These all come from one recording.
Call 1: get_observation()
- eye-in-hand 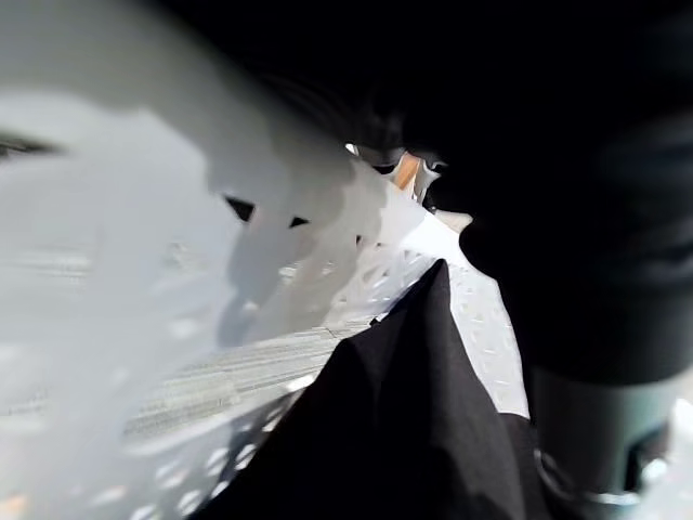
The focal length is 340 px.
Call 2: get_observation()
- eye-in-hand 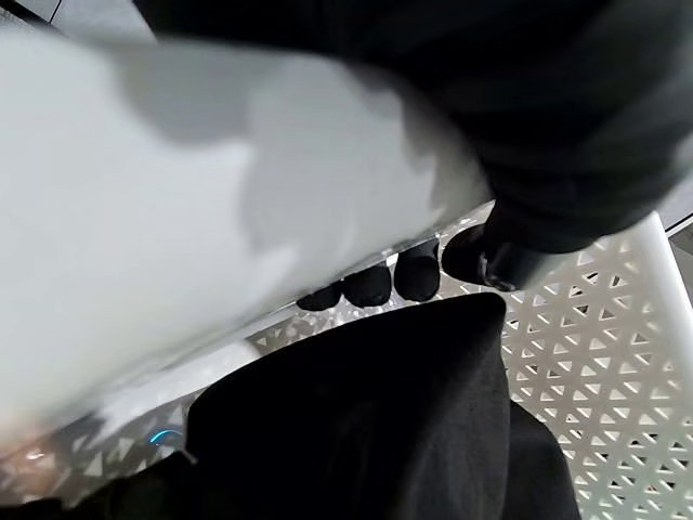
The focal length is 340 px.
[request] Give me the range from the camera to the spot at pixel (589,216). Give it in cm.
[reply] Approx. 6.1 centimetres
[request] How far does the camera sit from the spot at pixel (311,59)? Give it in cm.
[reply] Approx. 4.9 centimetres
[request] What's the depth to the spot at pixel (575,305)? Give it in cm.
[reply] Approx. 17.6 centimetres
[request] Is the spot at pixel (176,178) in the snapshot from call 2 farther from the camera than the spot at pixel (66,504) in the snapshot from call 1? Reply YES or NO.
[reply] NO
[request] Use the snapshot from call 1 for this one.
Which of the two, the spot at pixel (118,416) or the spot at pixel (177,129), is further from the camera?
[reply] The spot at pixel (118,416)
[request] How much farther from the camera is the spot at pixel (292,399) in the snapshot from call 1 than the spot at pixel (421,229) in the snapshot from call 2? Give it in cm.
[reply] 4.4 centimetres
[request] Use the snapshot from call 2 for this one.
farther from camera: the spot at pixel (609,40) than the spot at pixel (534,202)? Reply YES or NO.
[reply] NO
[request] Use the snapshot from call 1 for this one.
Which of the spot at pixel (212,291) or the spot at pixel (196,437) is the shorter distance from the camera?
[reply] The spot at pixel (212,291)
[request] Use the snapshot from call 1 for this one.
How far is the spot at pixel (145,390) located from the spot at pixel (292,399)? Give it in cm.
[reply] Approx. 5.5 centimetres
